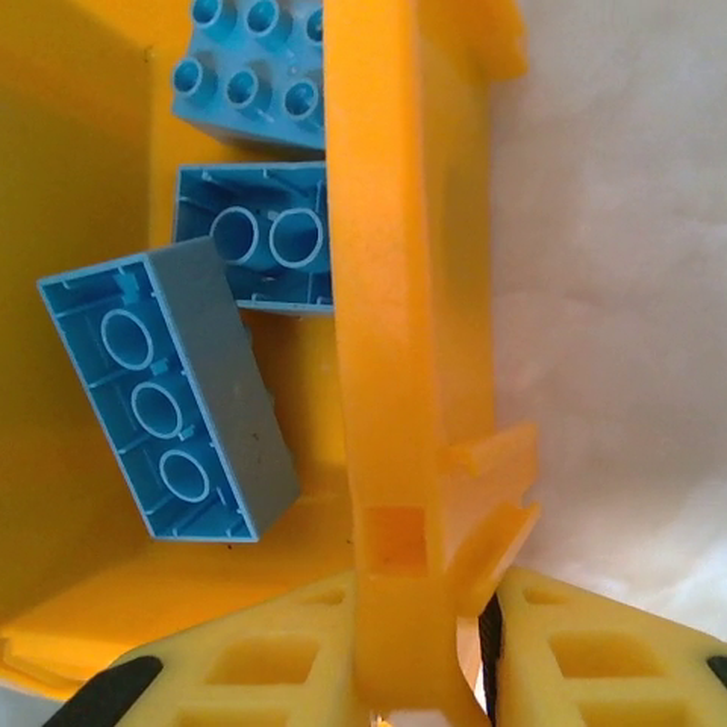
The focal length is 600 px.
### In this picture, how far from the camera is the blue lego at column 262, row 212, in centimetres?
13.5

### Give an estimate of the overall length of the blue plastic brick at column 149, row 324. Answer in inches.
2.4

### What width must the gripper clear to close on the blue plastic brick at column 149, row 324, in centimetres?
3.3

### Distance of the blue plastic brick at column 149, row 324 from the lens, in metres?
0.114

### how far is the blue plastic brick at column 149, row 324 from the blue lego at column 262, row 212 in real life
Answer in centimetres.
3.7

